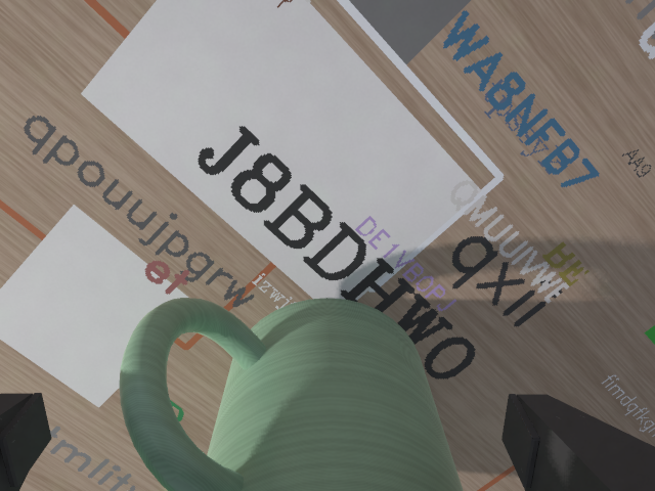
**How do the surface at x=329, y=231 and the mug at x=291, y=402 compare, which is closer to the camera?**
The mug at x=291, y=402

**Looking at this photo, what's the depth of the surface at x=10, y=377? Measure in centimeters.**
Approximately 19.4 cm

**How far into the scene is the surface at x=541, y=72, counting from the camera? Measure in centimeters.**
Approximately 15.8 cm

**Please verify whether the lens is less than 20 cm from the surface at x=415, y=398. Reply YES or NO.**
YES

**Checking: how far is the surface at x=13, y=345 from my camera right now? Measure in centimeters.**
Approximately 18.9 cm

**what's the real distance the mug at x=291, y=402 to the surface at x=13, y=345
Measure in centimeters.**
Approximately 11.8 cm

